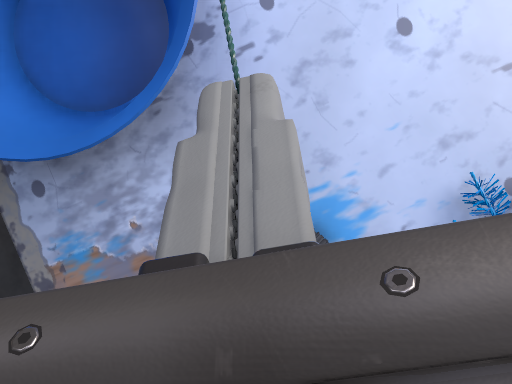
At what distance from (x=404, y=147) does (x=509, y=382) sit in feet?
0.787

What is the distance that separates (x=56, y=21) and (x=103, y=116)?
7.6cm

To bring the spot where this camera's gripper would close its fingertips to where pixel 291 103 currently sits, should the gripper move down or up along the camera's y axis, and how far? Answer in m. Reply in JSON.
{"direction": "up", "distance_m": 0.025}

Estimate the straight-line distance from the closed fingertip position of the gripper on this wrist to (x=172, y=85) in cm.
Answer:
14.6

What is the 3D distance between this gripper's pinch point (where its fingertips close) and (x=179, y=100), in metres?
0.143

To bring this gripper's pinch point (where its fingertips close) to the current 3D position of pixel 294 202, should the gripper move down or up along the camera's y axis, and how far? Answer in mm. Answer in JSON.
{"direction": "down", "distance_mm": 29}

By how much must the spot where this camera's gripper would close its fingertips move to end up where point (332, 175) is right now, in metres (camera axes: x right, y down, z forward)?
(0.048, 0.017, 0.128)

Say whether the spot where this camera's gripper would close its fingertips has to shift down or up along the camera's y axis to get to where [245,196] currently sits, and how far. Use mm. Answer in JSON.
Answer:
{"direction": "down", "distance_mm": 28}

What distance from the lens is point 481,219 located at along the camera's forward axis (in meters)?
0.065

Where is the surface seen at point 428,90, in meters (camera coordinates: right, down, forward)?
(0.098, -0.058, 0.273)

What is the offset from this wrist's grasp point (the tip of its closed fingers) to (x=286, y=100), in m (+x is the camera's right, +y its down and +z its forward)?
(0.022, -0.026, 0.129)

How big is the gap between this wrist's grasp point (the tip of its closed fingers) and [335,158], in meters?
0.138

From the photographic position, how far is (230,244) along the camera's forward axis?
9.4 cm

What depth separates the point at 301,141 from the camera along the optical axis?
280 millimetres

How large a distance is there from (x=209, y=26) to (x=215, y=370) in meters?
0.255

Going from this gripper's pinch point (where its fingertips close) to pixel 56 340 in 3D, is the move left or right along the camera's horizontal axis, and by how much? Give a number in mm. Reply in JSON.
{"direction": "left", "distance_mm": 23}

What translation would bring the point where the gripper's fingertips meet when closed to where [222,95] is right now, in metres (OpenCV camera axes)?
(-0.006, -0.001, -0.013)

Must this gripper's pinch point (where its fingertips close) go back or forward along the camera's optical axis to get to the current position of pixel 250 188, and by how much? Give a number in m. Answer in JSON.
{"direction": "back", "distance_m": 0.049}

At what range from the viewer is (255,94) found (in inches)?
5.19

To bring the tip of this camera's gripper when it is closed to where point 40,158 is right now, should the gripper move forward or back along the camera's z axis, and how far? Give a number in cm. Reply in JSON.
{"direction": "forward", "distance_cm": 6.3}
